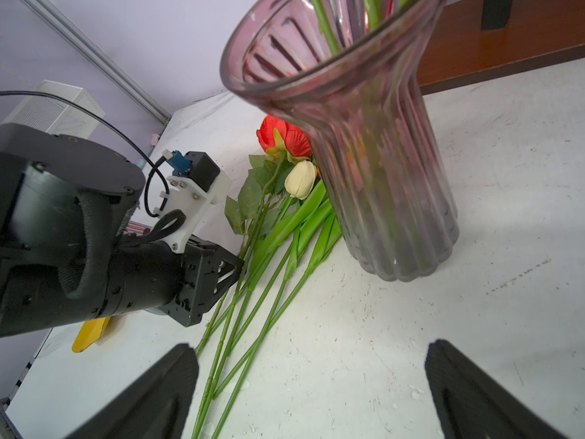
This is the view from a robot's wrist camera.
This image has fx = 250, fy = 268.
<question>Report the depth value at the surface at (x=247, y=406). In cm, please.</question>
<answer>About 26.0 cm.</answer>
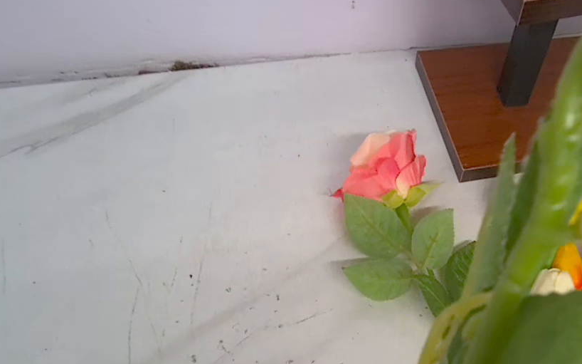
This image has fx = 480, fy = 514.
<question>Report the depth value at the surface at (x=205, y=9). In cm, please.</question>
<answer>About 49.1 cm.</answer>
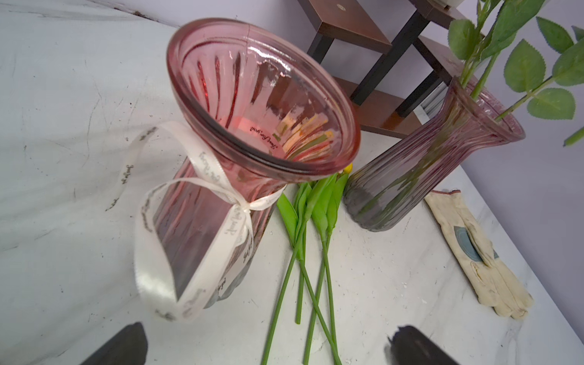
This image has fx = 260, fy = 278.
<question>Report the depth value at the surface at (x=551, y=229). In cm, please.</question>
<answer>About 61.2 cm.</answer>
